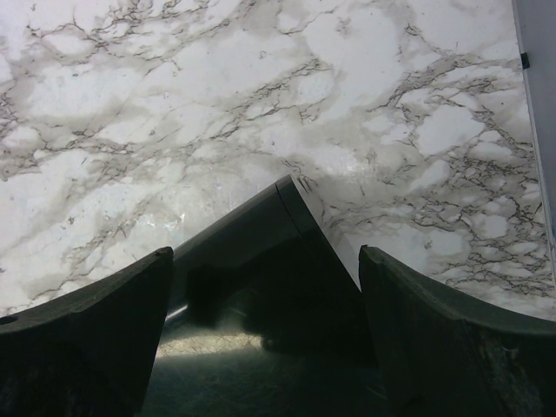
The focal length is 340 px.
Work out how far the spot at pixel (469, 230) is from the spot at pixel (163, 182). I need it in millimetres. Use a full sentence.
The vector from the spot at pixel (469, 230) to the spot at pixel (163, 182) has a length of 297 mm.
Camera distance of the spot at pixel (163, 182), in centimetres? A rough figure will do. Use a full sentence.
Seen from the camera, the spot at pixel (163, 182) lies at a depth of 35 cm.
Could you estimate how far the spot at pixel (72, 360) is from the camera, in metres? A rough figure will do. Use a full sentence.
The spot at pixel (72, 360) appears at a camera distance of 0.08 m.
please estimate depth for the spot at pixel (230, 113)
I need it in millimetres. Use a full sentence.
The spot at pixel (230, 113) appears at a camera distance of 331 mm.
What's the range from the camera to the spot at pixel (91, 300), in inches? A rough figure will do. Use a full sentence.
Looking through the camera, the spot at pixel (91, 300) is about 3 in away.
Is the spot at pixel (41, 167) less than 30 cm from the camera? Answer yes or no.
No.
